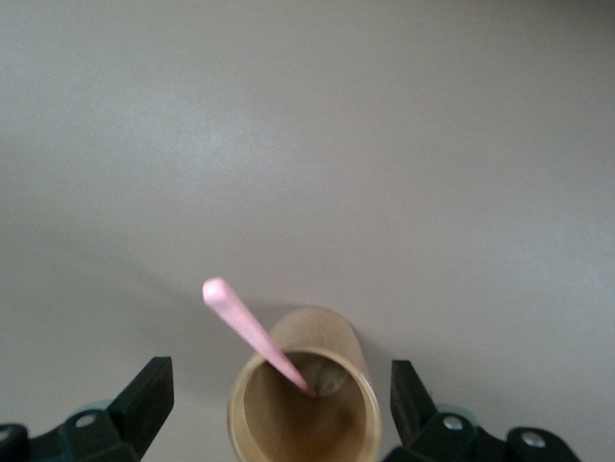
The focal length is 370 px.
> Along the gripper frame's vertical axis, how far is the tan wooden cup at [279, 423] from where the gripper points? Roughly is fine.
Down: 3 inches.
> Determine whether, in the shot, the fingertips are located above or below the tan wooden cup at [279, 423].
Above.
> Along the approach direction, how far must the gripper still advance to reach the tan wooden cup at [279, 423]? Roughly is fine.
About 3 inches.
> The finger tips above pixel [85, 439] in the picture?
Yes.
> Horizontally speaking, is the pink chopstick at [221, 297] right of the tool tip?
No.
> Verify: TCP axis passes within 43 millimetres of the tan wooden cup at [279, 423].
No.
